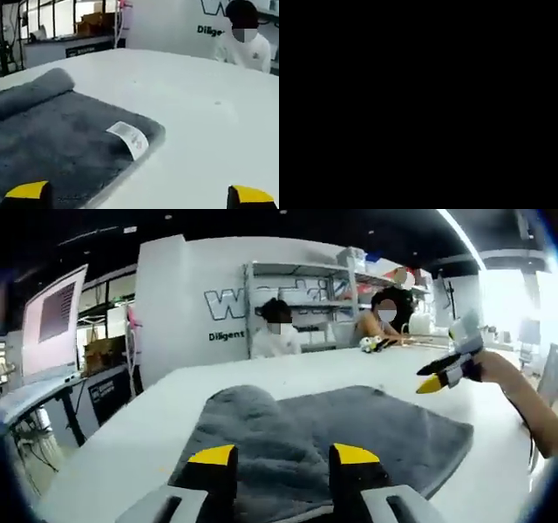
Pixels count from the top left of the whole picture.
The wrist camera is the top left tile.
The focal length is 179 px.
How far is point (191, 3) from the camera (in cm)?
217.1
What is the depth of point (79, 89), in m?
0.418
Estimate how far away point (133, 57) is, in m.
0.798
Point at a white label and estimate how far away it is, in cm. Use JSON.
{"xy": [131, 138], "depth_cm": 20.2}
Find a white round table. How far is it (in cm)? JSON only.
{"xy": [260, 141], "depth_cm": 22.5}
